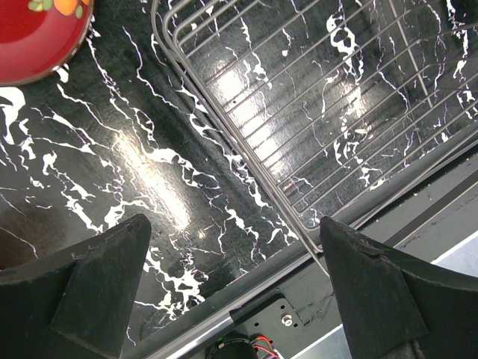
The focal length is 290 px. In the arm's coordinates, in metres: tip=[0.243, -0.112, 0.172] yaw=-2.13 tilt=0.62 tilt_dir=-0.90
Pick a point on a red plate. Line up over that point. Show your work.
Red plate: at (29, 34)
Where the gripper would land: (200, 157)
Gap right in the picture ≈ -0.132 m
Gap up in the picture ≈ 0.105 m
Picture right, in the arm's axes = (cos(yaw), sin(yaw)) = (cos(-2.13), sin(-2.13)) = (-0.531, -0.848)
Picture up, in the arm's axes = (-sin(yaw), cos(yaw)) = (0.848, -0.531)
Move = gap right × picture right + gap up × picture up = -0.132 × (-0.531, -0.848) + 0.105 × (0.848, -0.531) = (0.159, 0.056) m
Goal = tip + move = (0.243, -0.112) + (0.159, 0.056) = (0.402, -0.056) m
Length of the move = √(0.159² + 0.056²) = 0.169 m
Lined up before moving (within 0.02 m)? 0.169 ≥ 0.02, so no
